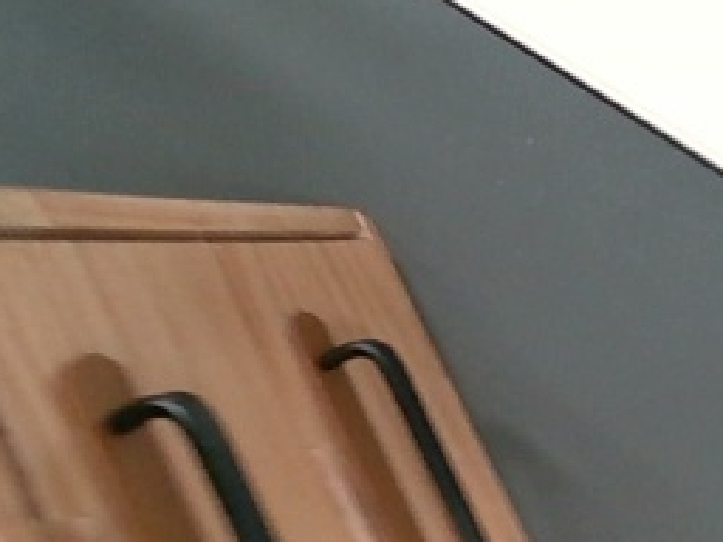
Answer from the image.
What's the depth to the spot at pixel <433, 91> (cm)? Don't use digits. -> fifty-nine centimetres
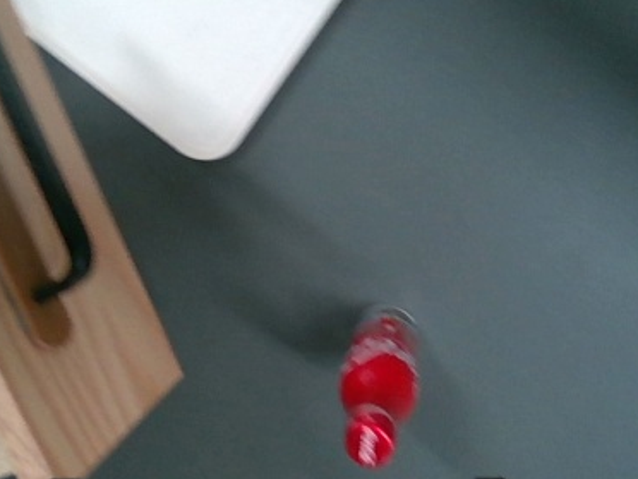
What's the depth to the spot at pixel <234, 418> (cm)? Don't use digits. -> fifty-eight centimetres
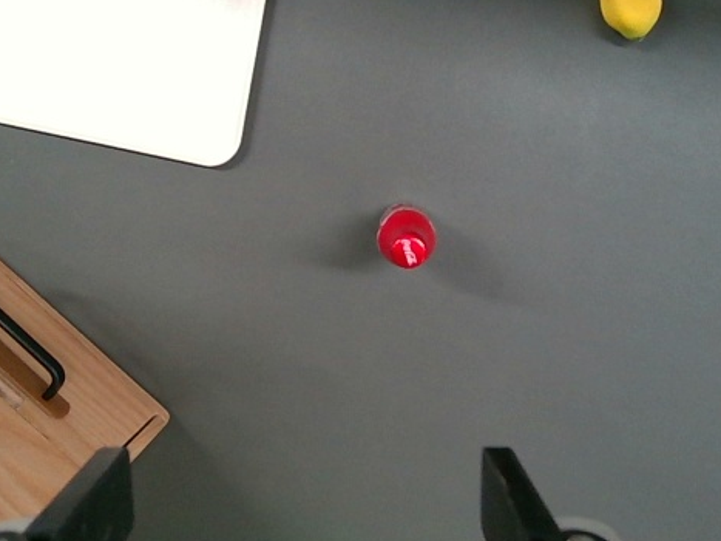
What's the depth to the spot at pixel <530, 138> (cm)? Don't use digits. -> sixty-two centimetres
